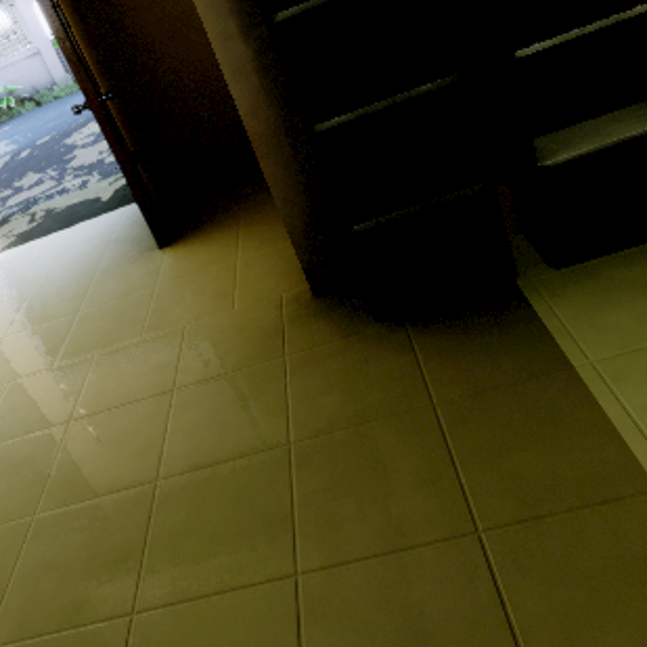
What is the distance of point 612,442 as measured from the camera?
202 centimetres

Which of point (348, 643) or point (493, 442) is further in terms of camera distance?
point (493, 442)

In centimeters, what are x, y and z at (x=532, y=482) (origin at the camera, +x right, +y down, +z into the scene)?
(55, 41, 199)

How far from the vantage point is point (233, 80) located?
8.30 feet

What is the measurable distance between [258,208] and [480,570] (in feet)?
9.15

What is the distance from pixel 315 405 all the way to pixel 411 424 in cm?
38

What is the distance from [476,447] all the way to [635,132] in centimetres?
123

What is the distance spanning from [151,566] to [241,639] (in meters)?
0.42

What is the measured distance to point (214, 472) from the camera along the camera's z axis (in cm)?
239

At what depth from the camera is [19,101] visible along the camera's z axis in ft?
49.5

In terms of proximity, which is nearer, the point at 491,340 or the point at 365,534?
the point at 365,534

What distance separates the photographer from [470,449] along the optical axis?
2147 mm

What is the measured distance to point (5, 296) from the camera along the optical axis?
4.37 m

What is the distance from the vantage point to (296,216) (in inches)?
113

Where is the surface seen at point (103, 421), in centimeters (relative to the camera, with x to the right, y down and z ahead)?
(-94, 40, 283)

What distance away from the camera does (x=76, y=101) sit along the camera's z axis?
13013 millimetres

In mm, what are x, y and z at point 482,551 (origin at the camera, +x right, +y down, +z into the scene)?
(383, 556, 1876)

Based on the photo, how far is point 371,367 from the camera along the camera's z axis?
2.58m

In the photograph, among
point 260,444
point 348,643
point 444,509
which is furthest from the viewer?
point 260,444

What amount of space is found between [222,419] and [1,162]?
31.8 ft

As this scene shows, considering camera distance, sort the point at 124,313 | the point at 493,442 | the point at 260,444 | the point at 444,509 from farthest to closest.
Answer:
the point at 124,313
the point at 260,444
the point at 493,442
the point at 444,509

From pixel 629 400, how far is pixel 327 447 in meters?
0.90
